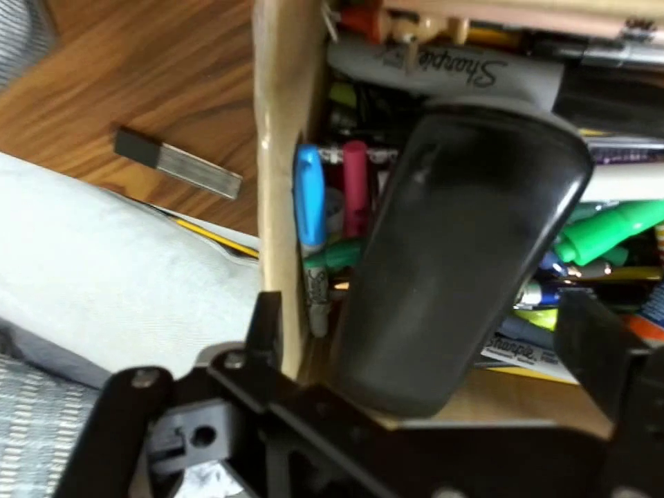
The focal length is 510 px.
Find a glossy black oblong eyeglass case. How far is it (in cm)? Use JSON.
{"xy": [460, 256], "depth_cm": 17.6}
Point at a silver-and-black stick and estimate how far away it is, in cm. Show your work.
Pixel: (180, 164)
Opposite edges: (113, 136), (239, 188)
Apparent size = sqrt((239 - 113)^2 + (188 - 136)^2) = 136 px
Actual size ≈ 7.2 cm
Depth = focal length * actual size / apparent size = 510 * 7.2 / 136 = 27.0 cm
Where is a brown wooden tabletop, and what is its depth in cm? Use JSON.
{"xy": [168, 77], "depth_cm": 25.4}
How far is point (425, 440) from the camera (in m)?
0.089
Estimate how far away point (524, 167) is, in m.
0.157
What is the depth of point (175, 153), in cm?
27.5
